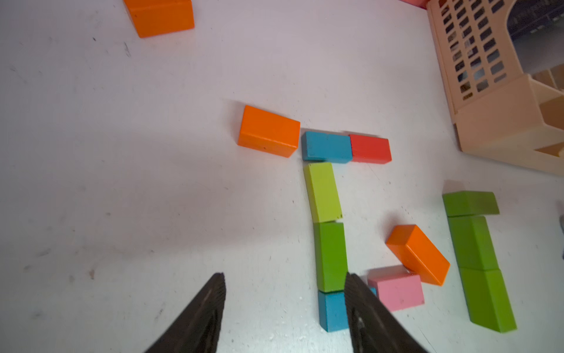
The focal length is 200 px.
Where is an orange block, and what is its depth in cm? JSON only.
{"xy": [408, 243], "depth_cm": 21.4}
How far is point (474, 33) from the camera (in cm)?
32.6
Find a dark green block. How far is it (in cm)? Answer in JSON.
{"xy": [490, 311], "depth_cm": 23.1}
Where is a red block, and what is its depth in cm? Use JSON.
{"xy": [371, 148], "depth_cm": 24.8}
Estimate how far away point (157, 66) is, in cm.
20.8
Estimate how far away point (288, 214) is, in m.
0.211
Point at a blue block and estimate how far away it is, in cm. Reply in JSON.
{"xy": [324, 147], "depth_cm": 22.8}
